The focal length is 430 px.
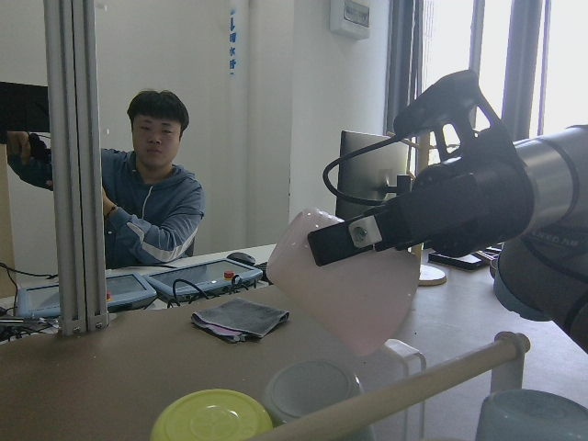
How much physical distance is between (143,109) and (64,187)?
0.946 meters

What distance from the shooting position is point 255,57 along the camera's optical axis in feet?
8.595

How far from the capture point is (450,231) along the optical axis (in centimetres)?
28.9

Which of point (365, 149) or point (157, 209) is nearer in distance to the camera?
point (365, 149)

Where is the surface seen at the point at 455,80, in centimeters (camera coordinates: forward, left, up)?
(31.6, -11.9, 10.6)

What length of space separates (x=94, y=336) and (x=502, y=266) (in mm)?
572

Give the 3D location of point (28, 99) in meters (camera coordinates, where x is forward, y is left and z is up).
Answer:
(1.088, 0.679, 0.315)

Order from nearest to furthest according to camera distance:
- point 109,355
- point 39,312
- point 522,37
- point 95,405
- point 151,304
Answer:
point 95,405 → point 109,355 → point 39,312 → point 151,304 → point 522,37

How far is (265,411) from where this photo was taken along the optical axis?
0.216m

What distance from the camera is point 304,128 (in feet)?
8.560

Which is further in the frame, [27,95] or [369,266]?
[27,95]

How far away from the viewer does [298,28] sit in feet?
8.031

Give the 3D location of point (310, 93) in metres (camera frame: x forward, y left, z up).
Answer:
(2.601, -0.100, 0.790)

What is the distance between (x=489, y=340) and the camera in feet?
2.250

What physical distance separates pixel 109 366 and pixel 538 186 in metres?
0.540

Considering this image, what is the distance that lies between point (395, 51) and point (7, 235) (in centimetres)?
273.9

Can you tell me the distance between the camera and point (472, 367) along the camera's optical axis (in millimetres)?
247

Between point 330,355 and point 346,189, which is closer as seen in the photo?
point 330,355

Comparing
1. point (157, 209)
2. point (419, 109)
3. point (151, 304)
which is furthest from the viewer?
point (157, 209)

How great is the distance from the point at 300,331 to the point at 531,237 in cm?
42.4

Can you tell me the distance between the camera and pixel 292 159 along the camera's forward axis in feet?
8.456

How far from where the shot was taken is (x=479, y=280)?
1023 millimetres

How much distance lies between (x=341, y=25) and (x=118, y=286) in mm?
2146
